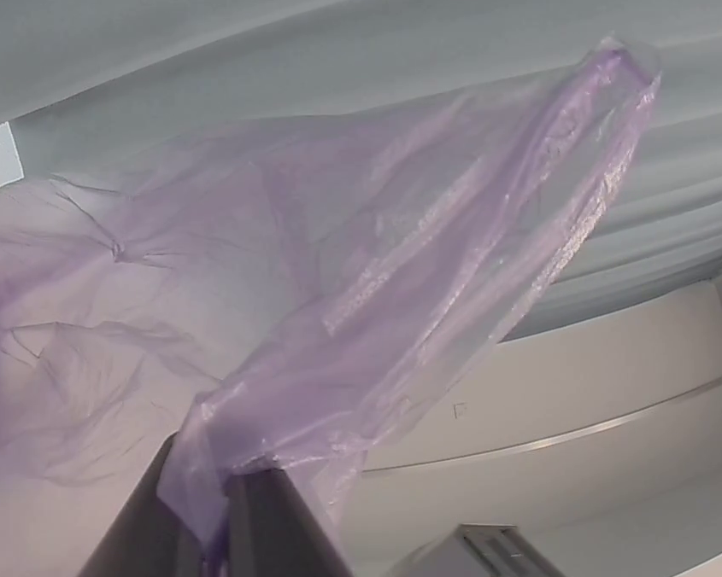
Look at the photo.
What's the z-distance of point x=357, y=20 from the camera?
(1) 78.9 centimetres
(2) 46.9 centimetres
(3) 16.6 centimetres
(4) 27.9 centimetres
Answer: 2
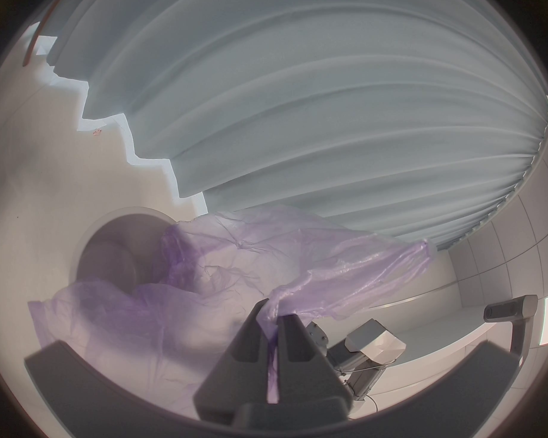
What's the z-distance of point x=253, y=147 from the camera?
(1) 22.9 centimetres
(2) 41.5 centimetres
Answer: 2
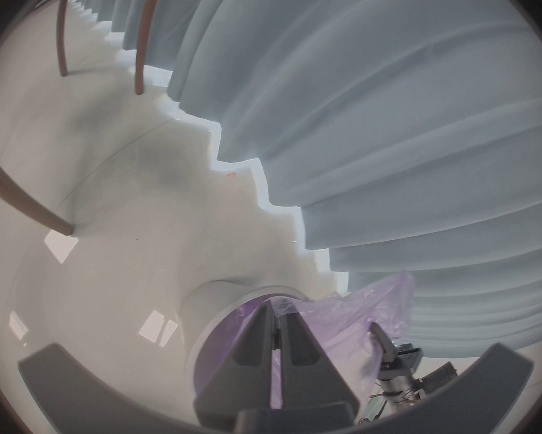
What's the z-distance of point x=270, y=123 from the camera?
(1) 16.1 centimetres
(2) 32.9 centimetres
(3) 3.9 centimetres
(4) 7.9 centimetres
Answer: 2
